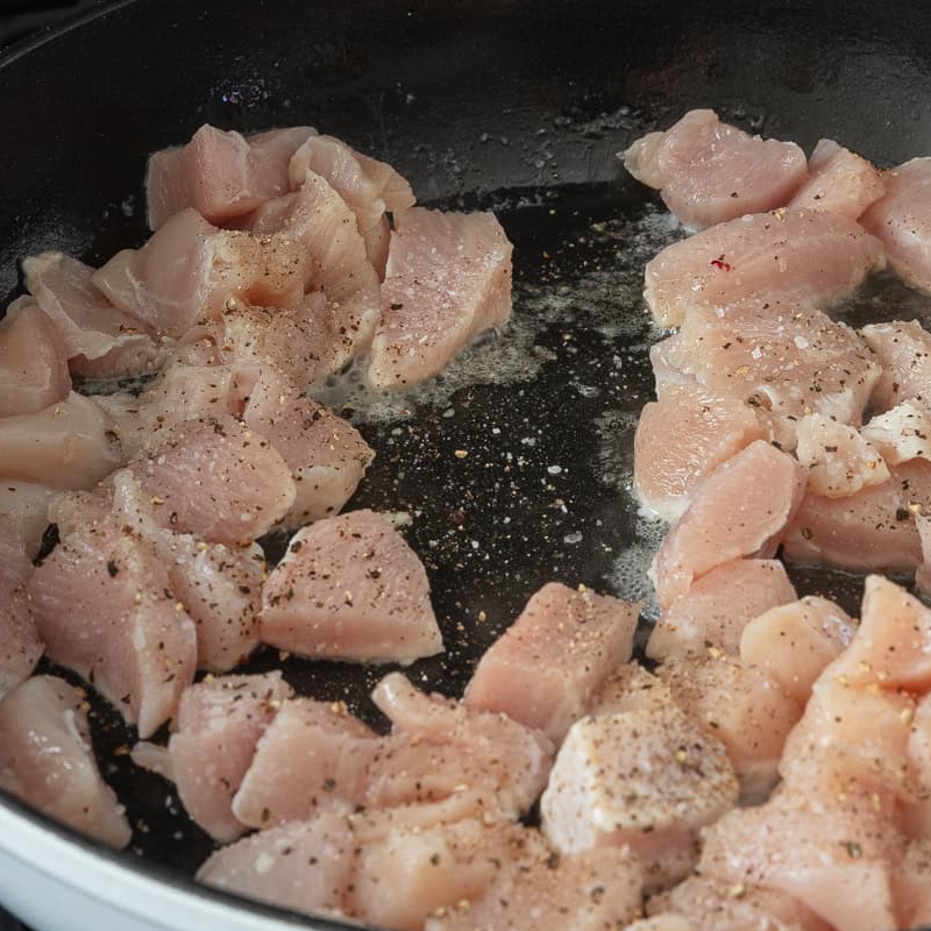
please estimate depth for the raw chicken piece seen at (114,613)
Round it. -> About 60 centimeters.
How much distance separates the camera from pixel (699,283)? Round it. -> Roughly 68 centimeters.
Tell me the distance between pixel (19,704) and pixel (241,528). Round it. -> About 7 centimeters.
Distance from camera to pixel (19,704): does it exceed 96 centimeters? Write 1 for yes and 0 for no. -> 0
